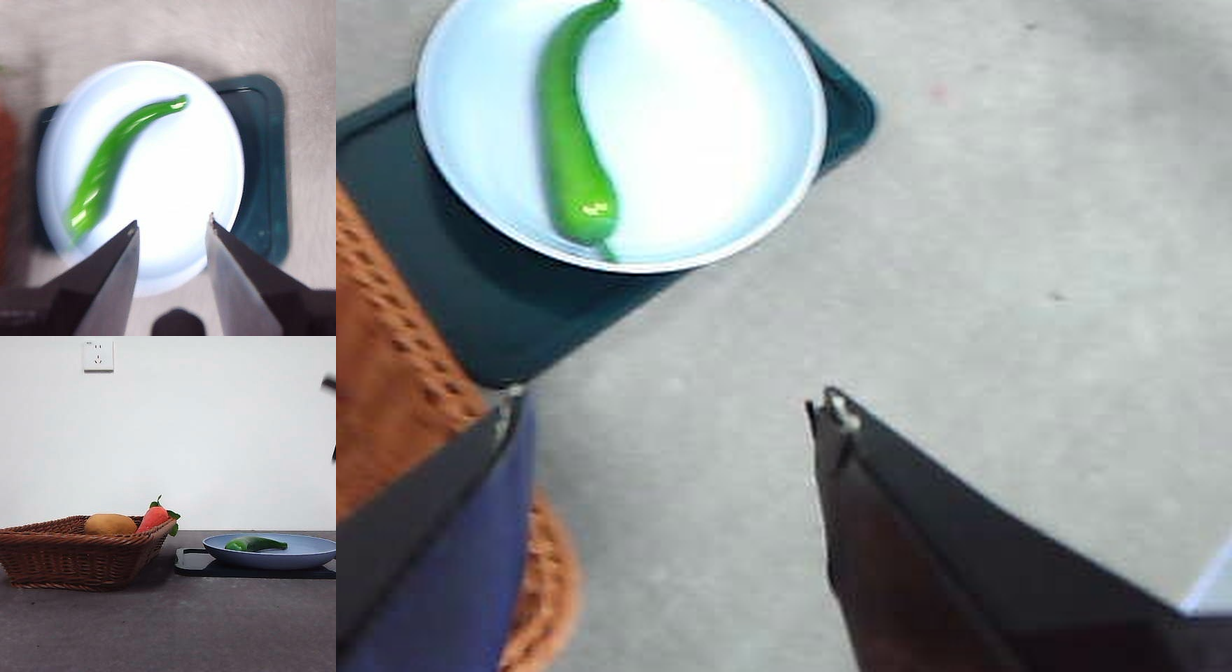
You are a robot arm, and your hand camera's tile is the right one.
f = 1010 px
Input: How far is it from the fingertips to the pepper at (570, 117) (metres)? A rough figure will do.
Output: 0.37 meters
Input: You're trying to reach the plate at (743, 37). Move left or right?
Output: Right
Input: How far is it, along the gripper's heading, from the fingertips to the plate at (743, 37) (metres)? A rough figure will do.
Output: 0.45 meters
